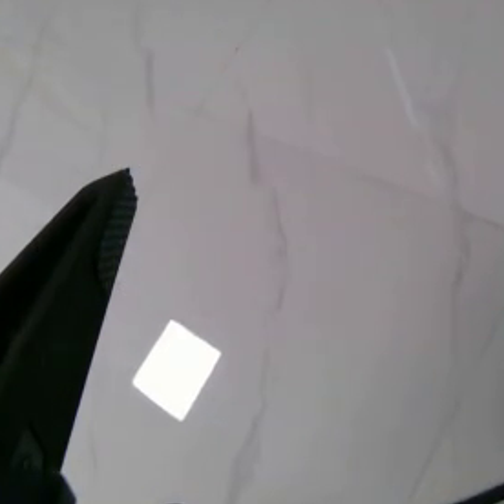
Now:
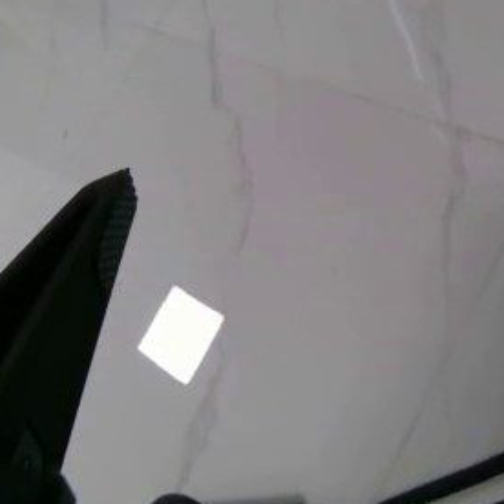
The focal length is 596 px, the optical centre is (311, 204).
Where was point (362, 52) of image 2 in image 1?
[382, 141]
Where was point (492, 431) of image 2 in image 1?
[492, 468]
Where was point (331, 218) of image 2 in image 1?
[356, 284]
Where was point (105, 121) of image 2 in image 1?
[152, 189]
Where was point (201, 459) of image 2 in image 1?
[244, 490]
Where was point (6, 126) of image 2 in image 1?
[59, 188]
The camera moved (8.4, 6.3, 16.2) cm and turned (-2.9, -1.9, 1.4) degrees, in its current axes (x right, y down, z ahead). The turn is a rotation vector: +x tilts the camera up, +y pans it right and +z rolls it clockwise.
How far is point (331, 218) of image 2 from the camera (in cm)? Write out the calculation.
Same point in image 1: (356, 284)
Lens distortion: small
Without the rotation = (356, 284) rotated by (2.9, 1.9, -1.4) degrees = (377, 252)
Shift in x = 377 - 331 = 46 px
Pixels from centre = 377 - 311 = 66 px
Depth = (focal length · move right - pixels from centre · move ahead) / shift = (596 · 8.4 - 66 · 16.2) / 46 = (5006.4 - 1069.2) / 46 = 3937.2 / 46 = 85.6 cm
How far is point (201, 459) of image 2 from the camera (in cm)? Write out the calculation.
Same point in image 1: (244, 490)
Lens distortion: small
Without the rotation = (244, 490) rotated by (2.9, 1.9, -1.4) degrees = (272, 454)
Shift in x = 272 - 201 = 71 px
Pixels from centre = 272 - 311 = -39 px
Depth = (focal length · move right - pixels from centre · move ahead) / shift = (596 · 8.4 - (-39) · 16.2) / 71 = (5006.4 - (-631.8)) / 71 = 5638.2 / 71 = 79.4 cm
